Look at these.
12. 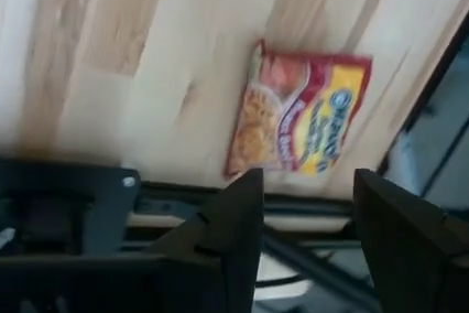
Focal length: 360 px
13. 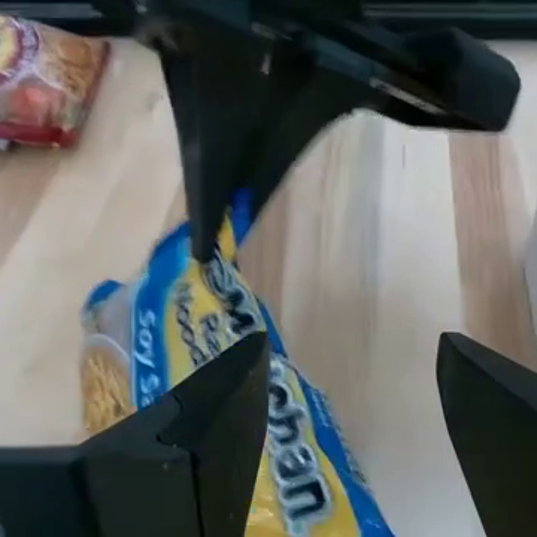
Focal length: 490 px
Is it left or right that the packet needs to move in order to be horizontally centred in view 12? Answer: left
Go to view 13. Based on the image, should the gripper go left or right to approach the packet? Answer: left
